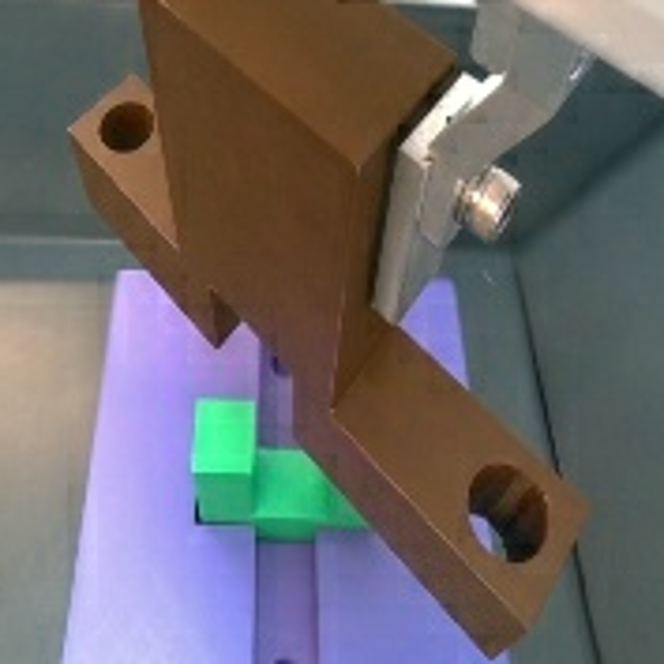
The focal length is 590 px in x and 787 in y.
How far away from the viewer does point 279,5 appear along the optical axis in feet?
0.385

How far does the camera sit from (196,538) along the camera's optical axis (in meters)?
0.321

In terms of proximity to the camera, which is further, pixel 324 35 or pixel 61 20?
pixel 61 20

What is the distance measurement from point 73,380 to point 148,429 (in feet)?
0.328

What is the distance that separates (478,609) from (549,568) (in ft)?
0.063

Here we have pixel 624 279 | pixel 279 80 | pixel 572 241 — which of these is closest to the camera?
pixel 279 80

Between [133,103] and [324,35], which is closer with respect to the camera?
[324,35]

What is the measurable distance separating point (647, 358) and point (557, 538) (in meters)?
0.285

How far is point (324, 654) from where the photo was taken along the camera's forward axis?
0.306 m

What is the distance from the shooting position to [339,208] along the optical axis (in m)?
0.110

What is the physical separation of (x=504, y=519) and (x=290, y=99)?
0.374 ft

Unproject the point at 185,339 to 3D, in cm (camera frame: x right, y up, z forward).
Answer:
(-9.4, -0.4, 37.0)

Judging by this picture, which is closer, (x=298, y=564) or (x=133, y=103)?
(x=133, y=103)

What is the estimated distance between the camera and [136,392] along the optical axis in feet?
1.154

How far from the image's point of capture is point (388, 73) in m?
0.111

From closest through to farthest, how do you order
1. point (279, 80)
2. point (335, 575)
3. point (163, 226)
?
1. point (279, 80)
2. point (163, 226)
3. point (335, 575)

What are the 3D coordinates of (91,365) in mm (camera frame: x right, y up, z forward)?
(-175, -19, 412)

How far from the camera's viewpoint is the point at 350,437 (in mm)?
157

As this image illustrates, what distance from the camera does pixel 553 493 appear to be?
15.5 centimetres

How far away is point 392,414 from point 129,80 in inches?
5.16

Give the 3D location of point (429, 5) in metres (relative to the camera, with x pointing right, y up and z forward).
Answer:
(0.063, 0.161, 0.386)

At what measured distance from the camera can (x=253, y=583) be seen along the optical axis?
0.316m

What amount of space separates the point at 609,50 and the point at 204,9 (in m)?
0.078
